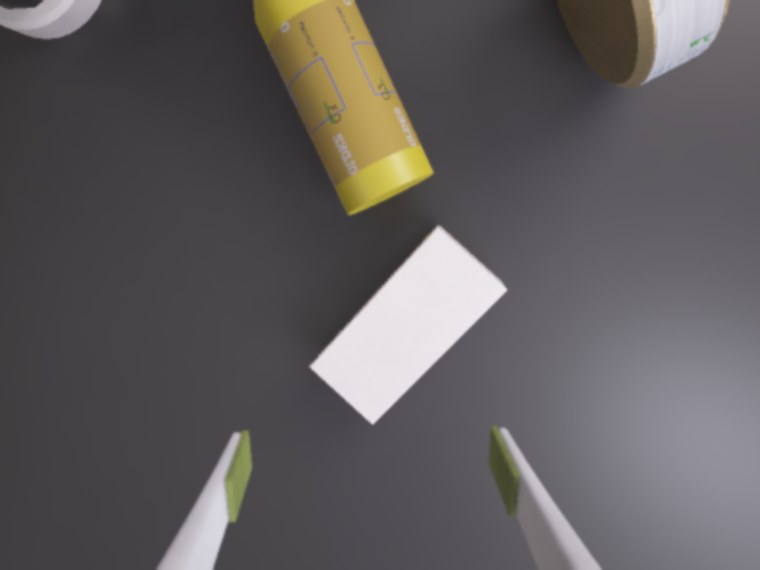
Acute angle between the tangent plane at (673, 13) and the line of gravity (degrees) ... 53
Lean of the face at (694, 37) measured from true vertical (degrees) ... 30
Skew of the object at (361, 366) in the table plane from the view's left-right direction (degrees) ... 48
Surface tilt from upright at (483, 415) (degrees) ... 90
